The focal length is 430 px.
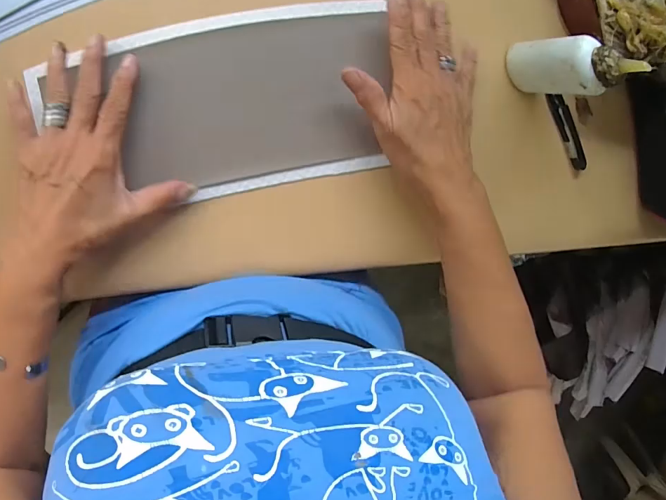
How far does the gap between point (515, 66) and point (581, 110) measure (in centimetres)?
11.4

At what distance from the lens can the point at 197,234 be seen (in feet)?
1.01

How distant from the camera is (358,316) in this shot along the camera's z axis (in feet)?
1.06

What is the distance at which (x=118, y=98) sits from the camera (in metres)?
0.24

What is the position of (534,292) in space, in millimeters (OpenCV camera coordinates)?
(416, 72, 802)

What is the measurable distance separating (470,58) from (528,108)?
0.307 feet

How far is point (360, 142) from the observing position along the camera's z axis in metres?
0.33

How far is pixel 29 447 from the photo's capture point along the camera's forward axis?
0.20 meters

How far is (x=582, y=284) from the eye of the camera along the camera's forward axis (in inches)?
30.87

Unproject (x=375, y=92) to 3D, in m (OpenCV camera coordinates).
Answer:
(0.033, -0.105, 0.276)

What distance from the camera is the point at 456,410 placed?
22.6cm

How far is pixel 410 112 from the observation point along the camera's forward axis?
0.908 feet

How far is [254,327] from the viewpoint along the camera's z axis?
26.8 centimetres

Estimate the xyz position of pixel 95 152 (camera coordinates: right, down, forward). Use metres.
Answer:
(-0.142, -0.065, 0.232)
